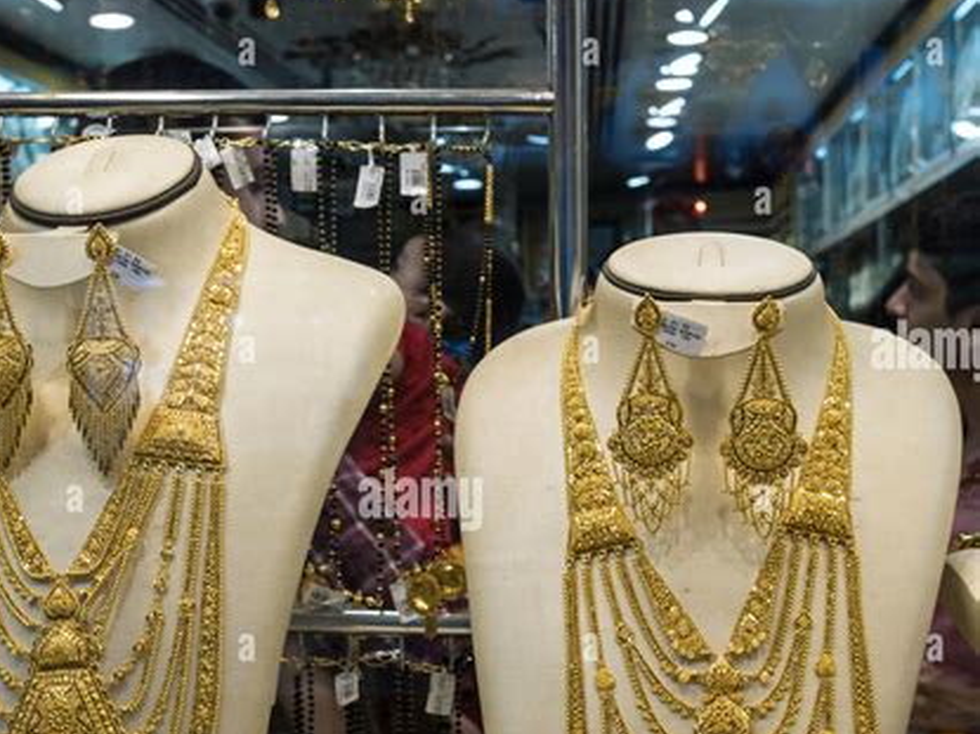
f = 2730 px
Side to side, the width of the gold earring at column 102, row 362 is about 1.2 inches.
A ruler laid along the gold earring at column 102, row 362 would read about 4.0 inches.
Going straight from the white mannequin bust at column 704, row 581 to the long layered gold necklace at column 62, row 659 covers 10.3 inches.
